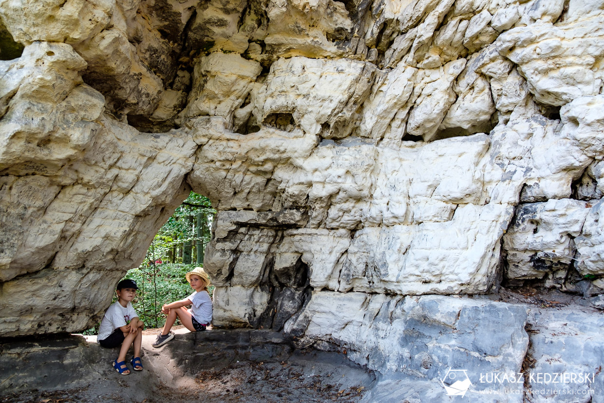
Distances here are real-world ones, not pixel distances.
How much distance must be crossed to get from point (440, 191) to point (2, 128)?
4.77 meters

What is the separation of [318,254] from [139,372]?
2828mm

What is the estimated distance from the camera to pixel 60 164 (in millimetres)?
4156

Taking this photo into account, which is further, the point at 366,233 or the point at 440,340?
the point at 366,233

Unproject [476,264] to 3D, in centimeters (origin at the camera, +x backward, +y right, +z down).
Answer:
(-447, 204, 73)

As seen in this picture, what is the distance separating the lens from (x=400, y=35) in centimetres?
545

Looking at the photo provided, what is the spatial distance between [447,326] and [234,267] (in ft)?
11.3

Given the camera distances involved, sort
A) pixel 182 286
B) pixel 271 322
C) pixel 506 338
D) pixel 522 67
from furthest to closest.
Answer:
pixel 182 286, pixel 271 322, pixel 522 67, pixel 506 338

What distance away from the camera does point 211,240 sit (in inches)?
251

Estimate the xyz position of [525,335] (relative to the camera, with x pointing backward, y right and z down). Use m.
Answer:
(-3.74, 2.19, 1.31)

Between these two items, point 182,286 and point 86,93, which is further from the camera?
point 182,286

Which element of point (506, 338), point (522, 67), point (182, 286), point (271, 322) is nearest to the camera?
point (506, 338)

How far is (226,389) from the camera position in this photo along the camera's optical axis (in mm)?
4996

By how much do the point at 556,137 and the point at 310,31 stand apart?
3.45 meters

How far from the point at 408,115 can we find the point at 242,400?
4.43m

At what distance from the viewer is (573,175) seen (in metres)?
4.48

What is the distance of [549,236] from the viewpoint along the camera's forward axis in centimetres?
454

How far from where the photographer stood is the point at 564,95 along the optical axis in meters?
4.46

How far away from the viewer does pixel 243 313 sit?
19.9ft

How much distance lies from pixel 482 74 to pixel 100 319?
6.23 metres

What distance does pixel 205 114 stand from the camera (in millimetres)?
5730

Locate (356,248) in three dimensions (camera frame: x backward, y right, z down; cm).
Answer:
(-556, 79, 69)

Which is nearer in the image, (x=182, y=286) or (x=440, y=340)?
(x=440, y=340)
